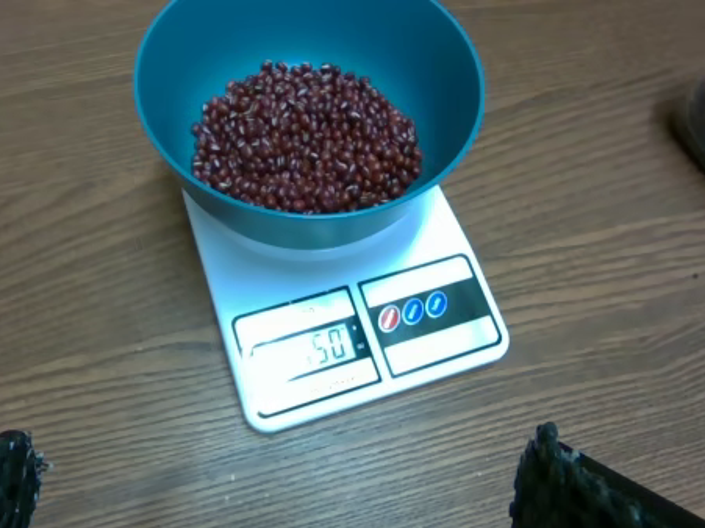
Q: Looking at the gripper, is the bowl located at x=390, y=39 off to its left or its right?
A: Confirmed: right.
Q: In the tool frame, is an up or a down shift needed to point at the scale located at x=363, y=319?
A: It's down in the gripper's frame.
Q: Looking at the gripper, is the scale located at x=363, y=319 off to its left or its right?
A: Confirmed: right.
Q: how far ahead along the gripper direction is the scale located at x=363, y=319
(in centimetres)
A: Roughly 17.1 centimetres ahead of the tips.
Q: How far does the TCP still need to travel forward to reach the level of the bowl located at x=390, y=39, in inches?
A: 10.0 inches in the pointing direction.
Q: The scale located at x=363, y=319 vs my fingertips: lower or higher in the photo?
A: The scale located at x=363, y=319 is higher in the photo.
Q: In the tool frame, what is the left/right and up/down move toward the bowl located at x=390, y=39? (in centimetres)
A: You'd move 6.0 centimetres to the right and 6.9 centimetres up.
